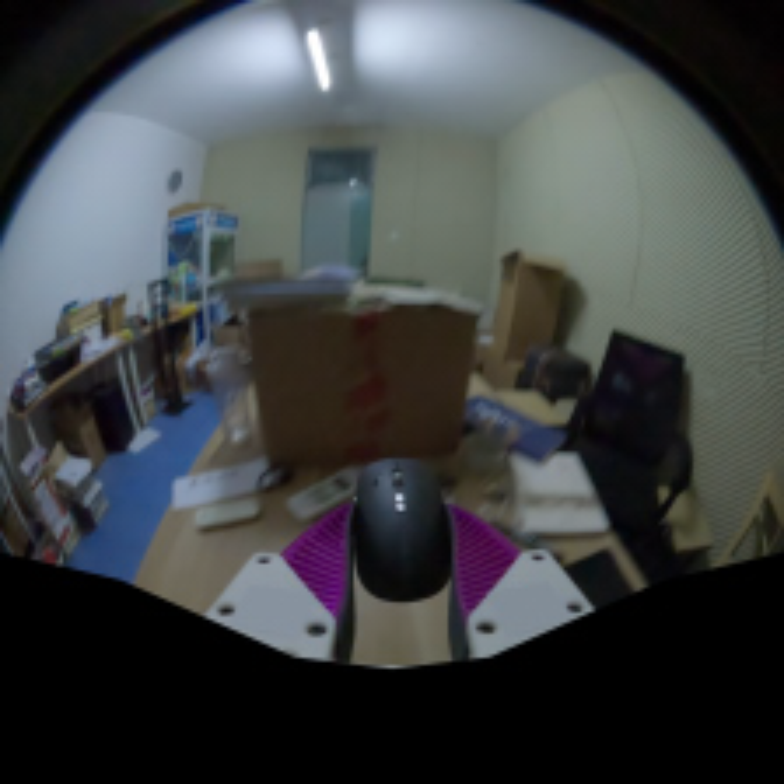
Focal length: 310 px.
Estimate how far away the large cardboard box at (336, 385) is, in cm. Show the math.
Real size ≈ 38.8 cm
Opposite edges: (257, 385), (467, 385)
Size in pixels = 467 − 257 = 210 px
Depth = focal length × real size / size in pixels = 310 × 38.8 / 210 = 57.3 cm
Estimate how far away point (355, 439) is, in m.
0.58
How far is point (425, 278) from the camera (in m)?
3.64
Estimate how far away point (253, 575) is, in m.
0.08
